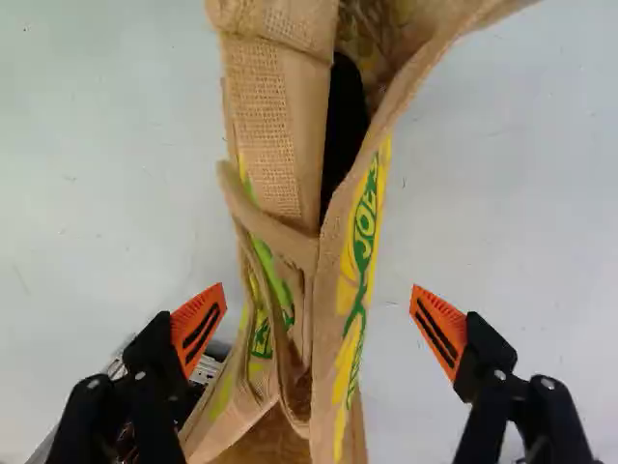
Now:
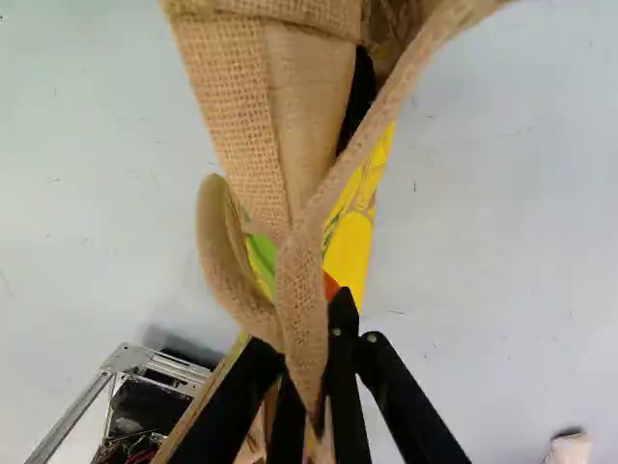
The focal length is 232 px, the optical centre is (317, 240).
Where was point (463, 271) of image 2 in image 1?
[456, 263]
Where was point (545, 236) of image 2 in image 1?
[534, 229]
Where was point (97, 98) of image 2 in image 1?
[112, 100]
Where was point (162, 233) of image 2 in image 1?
[172, 227]
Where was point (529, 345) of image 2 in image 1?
[522, 336]
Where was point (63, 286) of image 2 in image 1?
[75, 279]
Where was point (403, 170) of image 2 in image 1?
[398, 167]
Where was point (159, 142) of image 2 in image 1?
[170, 141]
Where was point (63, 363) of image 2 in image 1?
[73, 355]
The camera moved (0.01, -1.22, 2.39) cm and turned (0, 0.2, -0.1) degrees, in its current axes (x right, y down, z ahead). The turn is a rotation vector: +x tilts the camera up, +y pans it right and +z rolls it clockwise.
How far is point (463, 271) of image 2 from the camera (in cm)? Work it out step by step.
Match in image 1: (456, 263)
Lens distortion: small
Corrected for the turn = (456, 263) rotated by (0, -0.2, 0.1) degrees = (455, 263)
Disparity in x = 455 - 463 = -8 px, too small to triangulate
Estimated depth ≈ 42.6 cm
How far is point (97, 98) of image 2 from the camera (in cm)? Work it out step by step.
Match in image 1: (112, 100)
Lens distortion: too large to triangulate
Estimated depth ≈ 31.2 cm
